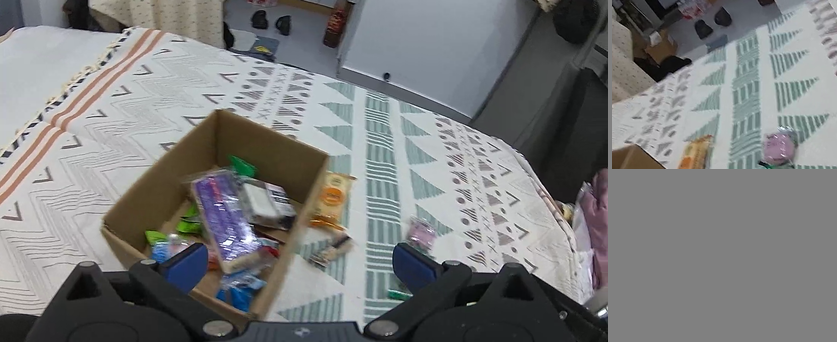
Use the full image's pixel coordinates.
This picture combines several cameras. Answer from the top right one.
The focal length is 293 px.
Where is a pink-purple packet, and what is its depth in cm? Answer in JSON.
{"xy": [780, 148], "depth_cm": 34.8}
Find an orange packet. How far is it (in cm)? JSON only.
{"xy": [694, 163], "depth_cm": 41.4}
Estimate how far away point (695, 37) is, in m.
2.24
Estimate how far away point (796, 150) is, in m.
0.36
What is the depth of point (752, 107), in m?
0.47
